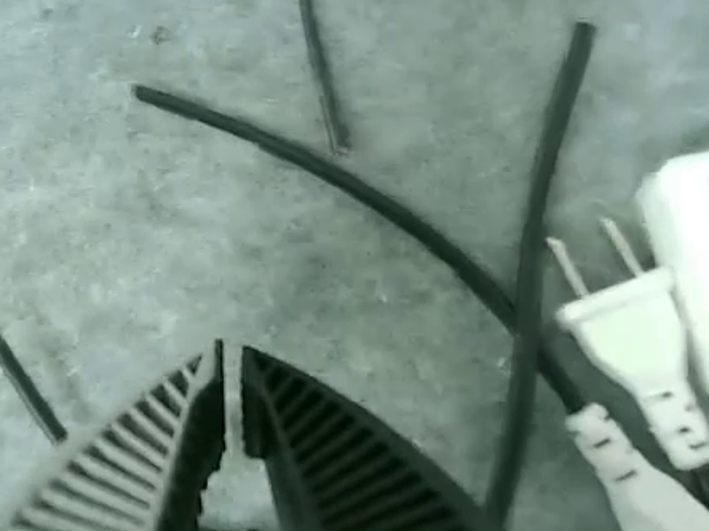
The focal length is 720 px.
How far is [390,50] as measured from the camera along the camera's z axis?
164mm

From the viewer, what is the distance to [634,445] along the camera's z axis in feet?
0.500

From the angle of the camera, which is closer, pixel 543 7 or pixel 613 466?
pixel 613 466

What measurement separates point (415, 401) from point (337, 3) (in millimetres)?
91

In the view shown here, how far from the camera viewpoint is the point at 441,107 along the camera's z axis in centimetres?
16.2

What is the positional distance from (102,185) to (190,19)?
1.75 inches

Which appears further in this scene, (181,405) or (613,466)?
(613,466)

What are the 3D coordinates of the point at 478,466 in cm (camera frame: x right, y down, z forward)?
(2.5, 4.1, 15.4)

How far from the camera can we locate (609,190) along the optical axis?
159mm

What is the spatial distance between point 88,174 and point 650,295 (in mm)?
123

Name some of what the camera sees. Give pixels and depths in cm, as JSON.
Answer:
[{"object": "loose two-prong plug", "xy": [621, 329], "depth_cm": 14.6}]

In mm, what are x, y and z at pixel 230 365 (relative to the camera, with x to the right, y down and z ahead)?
(-27, 22, 158)

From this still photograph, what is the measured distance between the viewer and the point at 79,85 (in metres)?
0.167

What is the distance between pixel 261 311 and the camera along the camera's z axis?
15.9 centimetres

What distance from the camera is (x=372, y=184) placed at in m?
0.161

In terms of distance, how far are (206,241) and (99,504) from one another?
0.083 meters

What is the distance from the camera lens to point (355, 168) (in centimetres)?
16.2
